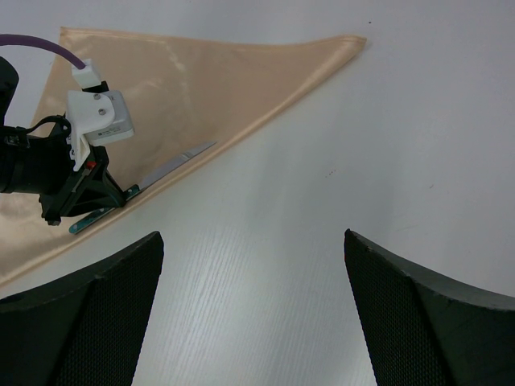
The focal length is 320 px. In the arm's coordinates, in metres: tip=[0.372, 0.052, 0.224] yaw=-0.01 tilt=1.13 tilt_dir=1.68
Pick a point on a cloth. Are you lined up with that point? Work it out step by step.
Cloth: at (191, 92)
Going straight down, the gripper lands at: (299, 259)
Error right in the image ≈ -0.138 m
Error up in the image ≈ 0.228 m
Image right, in the arm's axes = (cos(yaw), sin(yaw)) = (cos(-0.01), sin(-0.01)) = (1.000, -0.010)
Image up, in the arm's axes = (-sin(yaw), cos(yaw)) = (0.010, 1.000)
Move = error right * image right + error up * image up = -0.138 * (1.000, -0.010) + 0.228 * (0.010, 1.000) = (-0.136, 0.229) m
New position = tip + move = (0.372, 0.052) + (-0.136, 0.229) = (0.236, 0.281) m
Length of the move = sqrt((-0.136)^2 + 0.229^2) = 0.266 m
Lined up (within 0.02 m)? 0.266 >= 0.02, so no
